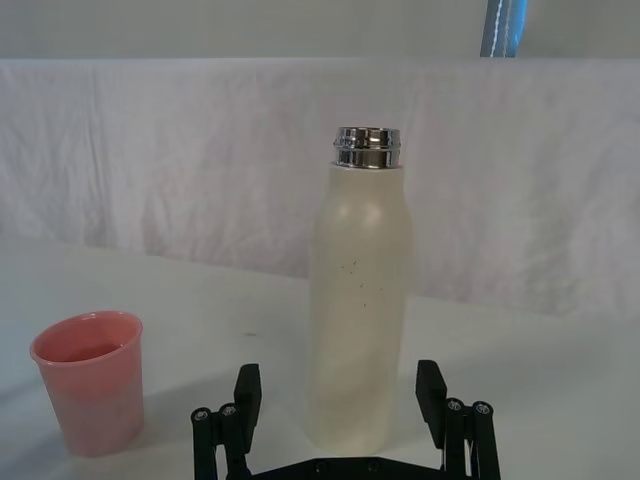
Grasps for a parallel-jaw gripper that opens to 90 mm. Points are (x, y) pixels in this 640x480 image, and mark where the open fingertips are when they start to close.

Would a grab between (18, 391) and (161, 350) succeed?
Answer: Yes

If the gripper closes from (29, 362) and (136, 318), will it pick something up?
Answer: No

